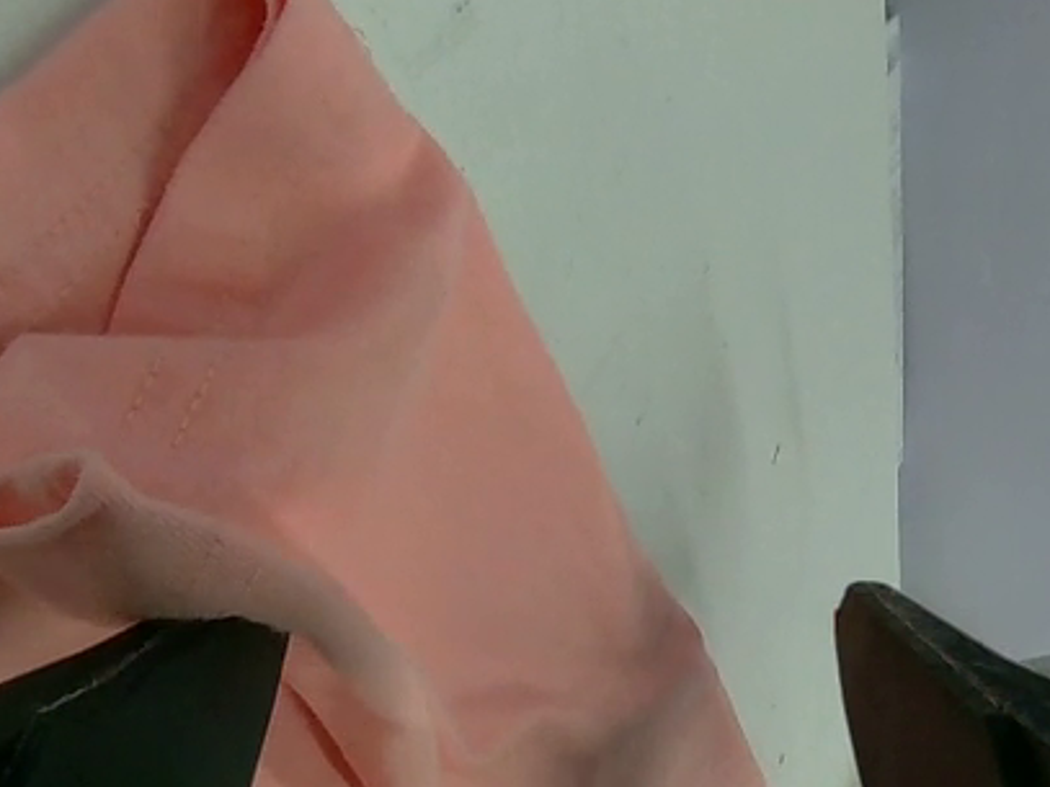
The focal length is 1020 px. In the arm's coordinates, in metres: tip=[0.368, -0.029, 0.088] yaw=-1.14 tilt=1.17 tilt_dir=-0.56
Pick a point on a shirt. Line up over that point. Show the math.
Shirt: pixel (305, 375)
Going straight down, the gripper lands at: (286, 536)
Offset right in the picture ≈ 0.003 m
Offset up in the picture ≈ 0.028 m
Picture right, in the arm's axes = (cos(yaw), sin(yaw)) = (cos(-1.14), sin(-1.14)) = (0.418, -0.909)
Picture up, in the arm's axes = (-sin(yaw), cos(yaw)) = (0.909, 0.418)
Move = offset right × picture right + offset up × picture up = 0.003 × (0.418, -0.909) + 0.028 × (0.909, 0.418) = (0.027, 0.009) m
New position = tip + move = (0.368, -0.029) + (0.027, 0.009) = (0.395, -0.020) m
Length of the move = √(0.027² + 0.009²) = 0.028 m
Lined up before moving (within 0.02 m)? 0.028 ≥ 0.02, so no
